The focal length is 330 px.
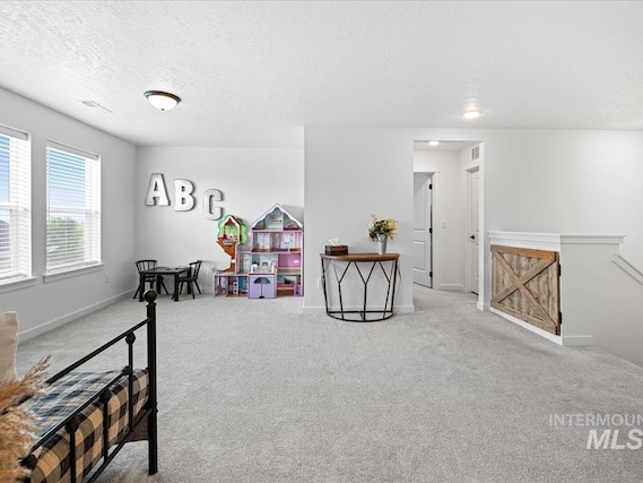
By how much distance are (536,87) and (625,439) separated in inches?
115

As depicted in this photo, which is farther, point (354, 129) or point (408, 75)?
point (354, 129)

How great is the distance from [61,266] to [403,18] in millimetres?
4550

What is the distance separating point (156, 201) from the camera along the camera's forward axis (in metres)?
5.66

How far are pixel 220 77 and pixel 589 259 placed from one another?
3.95 m

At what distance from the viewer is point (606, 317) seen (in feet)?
10.7

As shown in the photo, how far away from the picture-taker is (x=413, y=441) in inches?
69.7

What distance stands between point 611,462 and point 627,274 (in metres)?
2.44

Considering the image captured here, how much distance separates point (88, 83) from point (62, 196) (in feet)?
5.59

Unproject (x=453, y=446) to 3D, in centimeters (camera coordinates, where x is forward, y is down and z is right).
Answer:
(174, 109, 71)

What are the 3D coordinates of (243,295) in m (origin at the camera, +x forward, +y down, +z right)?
(5.49, 0.90, -1.29)

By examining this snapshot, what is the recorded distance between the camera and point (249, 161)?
5744 millimetres

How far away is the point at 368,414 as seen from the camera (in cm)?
203

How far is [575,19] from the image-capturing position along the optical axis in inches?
82.0

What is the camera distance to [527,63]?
8.71 ft

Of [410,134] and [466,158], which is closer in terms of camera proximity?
[410,134]

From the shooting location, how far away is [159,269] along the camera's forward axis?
5281 millimetres

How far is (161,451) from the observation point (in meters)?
1.72

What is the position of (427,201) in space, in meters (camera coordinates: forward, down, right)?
(6.14, -0.74, 2.00)

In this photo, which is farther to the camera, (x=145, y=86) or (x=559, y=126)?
(x=559, y=126)

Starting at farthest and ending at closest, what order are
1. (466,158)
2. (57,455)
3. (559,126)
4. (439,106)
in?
(466,158)
(559,126)
(439,106)
(57,455)

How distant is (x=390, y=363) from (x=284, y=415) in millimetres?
1123

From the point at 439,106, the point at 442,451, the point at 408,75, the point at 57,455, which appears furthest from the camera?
the point at 439,106
